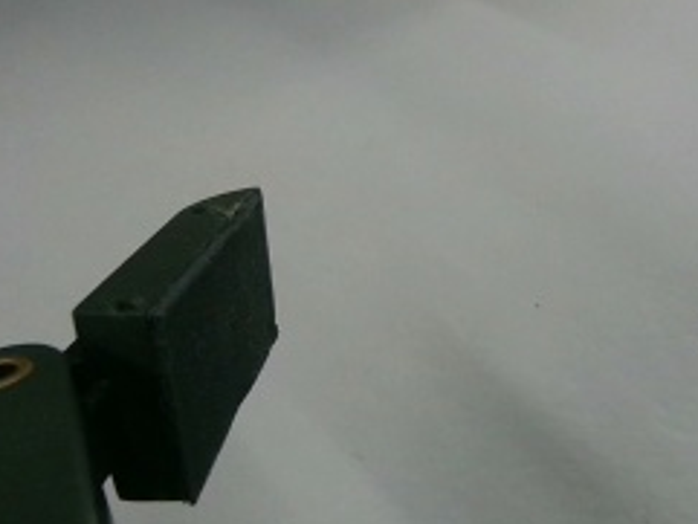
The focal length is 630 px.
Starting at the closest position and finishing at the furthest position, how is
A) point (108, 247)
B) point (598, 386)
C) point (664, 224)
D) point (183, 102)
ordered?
1. point (598, 386)
2. point (664, 224)
3. point (108, 247)
4. point (183, 102)

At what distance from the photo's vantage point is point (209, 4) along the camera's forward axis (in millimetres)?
280

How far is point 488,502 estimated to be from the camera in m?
0.140

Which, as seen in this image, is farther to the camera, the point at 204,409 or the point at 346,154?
the point at 346,154

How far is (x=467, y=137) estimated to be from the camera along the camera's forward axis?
0.684 ft

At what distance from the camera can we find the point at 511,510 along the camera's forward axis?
138 millimetres

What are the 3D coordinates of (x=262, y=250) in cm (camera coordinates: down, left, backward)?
(-0.2, 1.3, -10.4)

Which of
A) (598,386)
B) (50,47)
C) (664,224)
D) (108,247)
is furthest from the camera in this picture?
(50,47)

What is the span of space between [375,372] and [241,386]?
0.236ft

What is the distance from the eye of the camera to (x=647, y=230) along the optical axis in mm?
174

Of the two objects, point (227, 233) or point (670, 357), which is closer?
point (227, 233)

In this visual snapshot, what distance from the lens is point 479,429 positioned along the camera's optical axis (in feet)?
0.492

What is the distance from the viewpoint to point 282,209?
0.202m

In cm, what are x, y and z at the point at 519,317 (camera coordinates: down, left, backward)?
(1.5, -4.6, -16.5)

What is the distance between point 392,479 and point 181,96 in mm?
164

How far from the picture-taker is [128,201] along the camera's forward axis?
21.6 cm

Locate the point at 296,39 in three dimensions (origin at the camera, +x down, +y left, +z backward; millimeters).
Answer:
(-90, 20, -256)

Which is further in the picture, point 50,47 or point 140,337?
point 50,47

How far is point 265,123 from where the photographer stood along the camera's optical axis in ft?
0.747

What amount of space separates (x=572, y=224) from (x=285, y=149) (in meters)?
0.099

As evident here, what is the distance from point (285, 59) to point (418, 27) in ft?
0.178

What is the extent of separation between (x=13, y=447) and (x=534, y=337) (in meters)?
0.125

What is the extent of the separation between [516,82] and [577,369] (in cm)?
11.4
